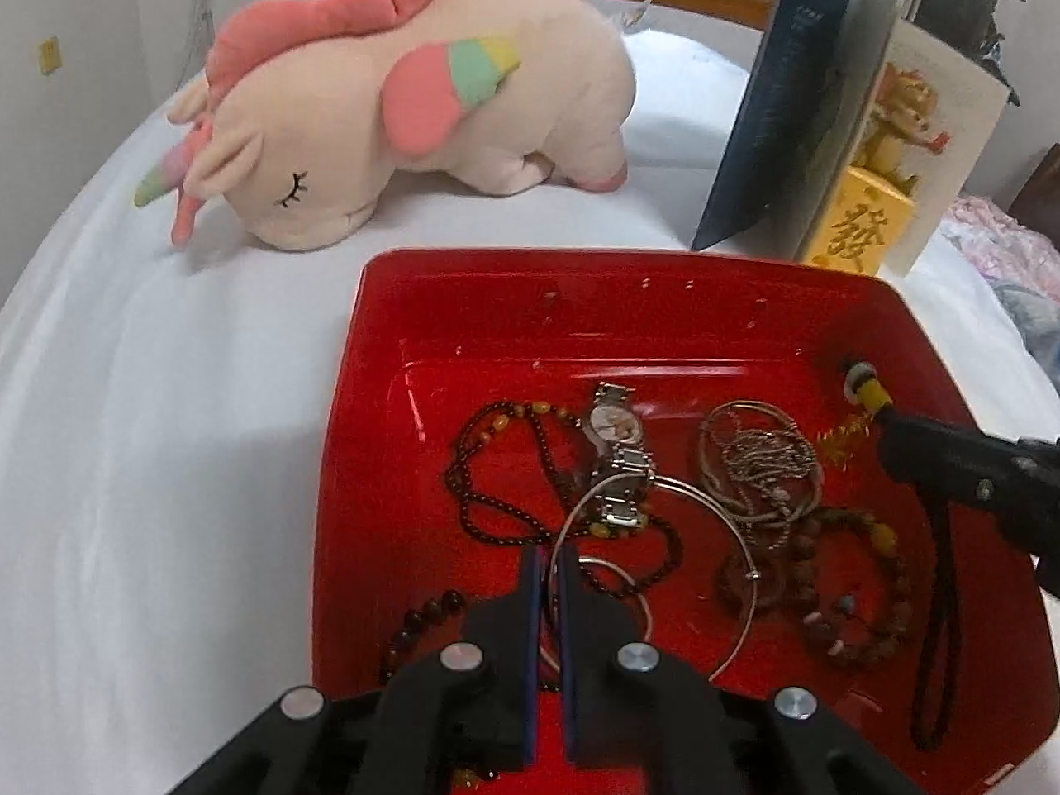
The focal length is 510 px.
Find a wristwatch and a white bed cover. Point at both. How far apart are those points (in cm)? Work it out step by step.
Wristwatch: at (610, 425), depth ≈ 21.0 cm
White bed cover: at (129, 588), depth ≈ 15.6 cm
Gap across the image ≈ 21.8 cm
Depth gap = 21.0 - 15.6 = 5.4 cm
Straight-line distance = sqrt(gap across the image^2 + depth gap^2) = sqrt(21.8^2 + 5.4^2) = 22.5 cm
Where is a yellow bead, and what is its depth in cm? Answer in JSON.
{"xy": [881, 536], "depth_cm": 19.4}
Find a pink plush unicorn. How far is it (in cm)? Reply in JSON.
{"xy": [491, 78], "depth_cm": 20.6}
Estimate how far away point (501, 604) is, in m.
0.098
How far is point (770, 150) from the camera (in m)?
0.259
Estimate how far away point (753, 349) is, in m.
0.248
